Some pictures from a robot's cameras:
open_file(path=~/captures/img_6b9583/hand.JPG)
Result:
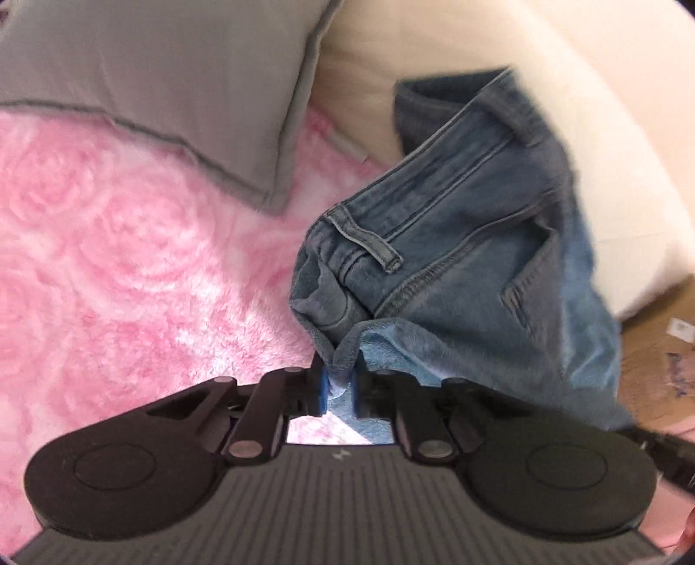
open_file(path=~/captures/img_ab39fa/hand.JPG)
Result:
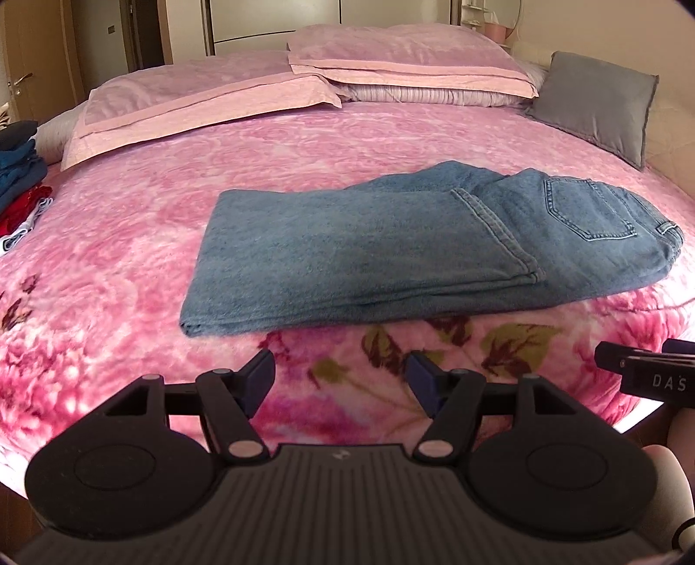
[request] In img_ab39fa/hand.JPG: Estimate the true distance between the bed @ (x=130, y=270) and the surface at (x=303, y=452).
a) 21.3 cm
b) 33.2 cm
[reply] b) 33.2 cm
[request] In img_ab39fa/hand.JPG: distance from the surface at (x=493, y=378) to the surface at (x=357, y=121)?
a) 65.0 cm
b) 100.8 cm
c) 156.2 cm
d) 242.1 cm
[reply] a) 65.0 cm
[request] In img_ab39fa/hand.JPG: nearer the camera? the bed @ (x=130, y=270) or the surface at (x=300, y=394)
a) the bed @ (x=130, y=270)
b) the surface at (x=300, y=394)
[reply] b) the surface at (x=300, y=394)
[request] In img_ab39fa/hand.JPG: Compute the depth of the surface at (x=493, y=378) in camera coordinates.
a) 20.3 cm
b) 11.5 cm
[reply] a) 20.3 cm
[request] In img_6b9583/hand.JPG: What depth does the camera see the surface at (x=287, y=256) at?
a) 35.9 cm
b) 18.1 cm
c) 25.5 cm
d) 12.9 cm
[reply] c) 25.5 cm
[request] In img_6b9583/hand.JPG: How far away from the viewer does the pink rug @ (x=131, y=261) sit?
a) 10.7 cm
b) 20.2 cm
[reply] b) 20.2 cm
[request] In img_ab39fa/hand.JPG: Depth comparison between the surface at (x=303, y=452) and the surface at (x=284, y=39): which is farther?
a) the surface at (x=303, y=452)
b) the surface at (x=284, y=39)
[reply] b) the surface at (x=284, y=39)
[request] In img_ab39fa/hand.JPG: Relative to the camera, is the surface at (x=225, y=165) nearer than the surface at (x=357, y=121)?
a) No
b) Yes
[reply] b) Yes
